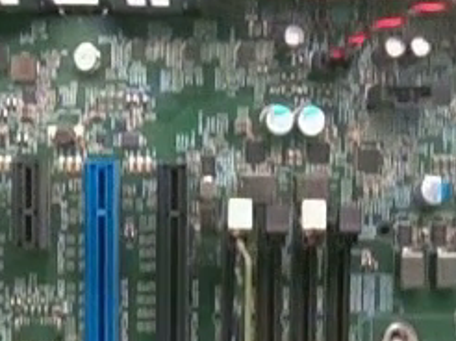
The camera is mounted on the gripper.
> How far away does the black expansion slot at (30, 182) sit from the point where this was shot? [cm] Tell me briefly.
In camera coordinates, the black expansion slot at (30, 182) has a depth of 20.8 cm.
